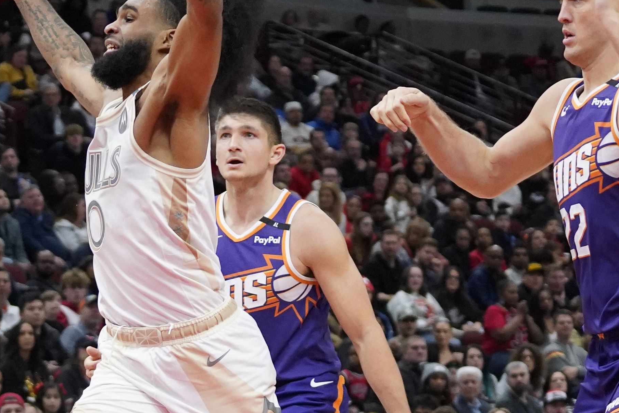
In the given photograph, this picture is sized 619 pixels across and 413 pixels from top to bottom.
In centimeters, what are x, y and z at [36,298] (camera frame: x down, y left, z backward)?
(67, 199, -1320)

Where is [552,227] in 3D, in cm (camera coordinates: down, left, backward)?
(22, -263, -1922)

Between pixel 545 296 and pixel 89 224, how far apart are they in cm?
1175

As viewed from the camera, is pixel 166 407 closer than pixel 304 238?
Yes

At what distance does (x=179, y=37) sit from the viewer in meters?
4.55

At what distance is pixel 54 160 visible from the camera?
16.8 m

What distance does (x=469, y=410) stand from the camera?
13983mm

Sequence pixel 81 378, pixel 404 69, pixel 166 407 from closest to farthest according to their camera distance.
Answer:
1. pixel 166 407
2. pixel 81 378
3. pixel 404 69

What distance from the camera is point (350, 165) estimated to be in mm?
18725

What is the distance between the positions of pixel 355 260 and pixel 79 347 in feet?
12.1

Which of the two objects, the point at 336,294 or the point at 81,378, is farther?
the point at 81,378

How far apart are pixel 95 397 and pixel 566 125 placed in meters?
1.47

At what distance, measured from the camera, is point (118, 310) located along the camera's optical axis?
4770 mm

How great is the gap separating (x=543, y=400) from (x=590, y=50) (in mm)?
9759

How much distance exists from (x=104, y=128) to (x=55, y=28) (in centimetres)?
87

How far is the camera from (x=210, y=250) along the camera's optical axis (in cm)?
483

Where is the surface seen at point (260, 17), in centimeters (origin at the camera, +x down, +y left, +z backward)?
(-54, 14, -523)

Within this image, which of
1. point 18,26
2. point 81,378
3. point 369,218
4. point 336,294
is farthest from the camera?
point 18,26

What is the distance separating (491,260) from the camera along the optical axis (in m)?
16.6

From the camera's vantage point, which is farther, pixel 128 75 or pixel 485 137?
pixel 485 137

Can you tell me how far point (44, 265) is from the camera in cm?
1433

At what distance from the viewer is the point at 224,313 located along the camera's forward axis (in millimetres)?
4803

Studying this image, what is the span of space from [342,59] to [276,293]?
18.0 meters
